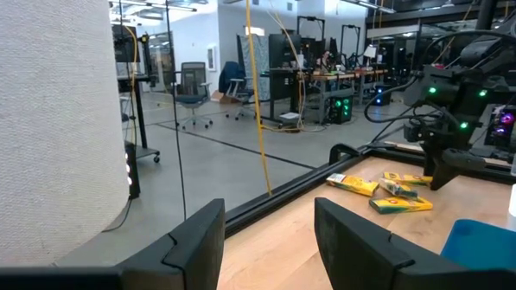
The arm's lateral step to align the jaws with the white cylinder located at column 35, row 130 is 10.3 cm left.
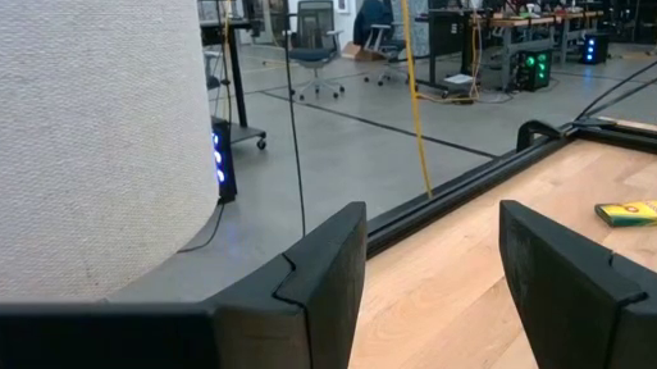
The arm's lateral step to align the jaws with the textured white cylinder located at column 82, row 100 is 10.4 cm left.
